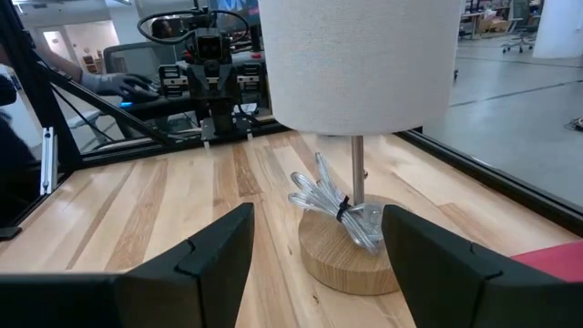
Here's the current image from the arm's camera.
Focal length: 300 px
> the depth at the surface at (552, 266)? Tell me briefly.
0.223 m, roughly.
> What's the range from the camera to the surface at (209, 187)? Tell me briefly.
Approximately 0.540 m.
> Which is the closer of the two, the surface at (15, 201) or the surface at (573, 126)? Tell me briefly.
Should be the surface at (15, 201).
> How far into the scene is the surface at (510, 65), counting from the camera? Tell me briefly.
That's 4.072 m.
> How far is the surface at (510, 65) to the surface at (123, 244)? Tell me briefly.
Roughly 5.152 m.
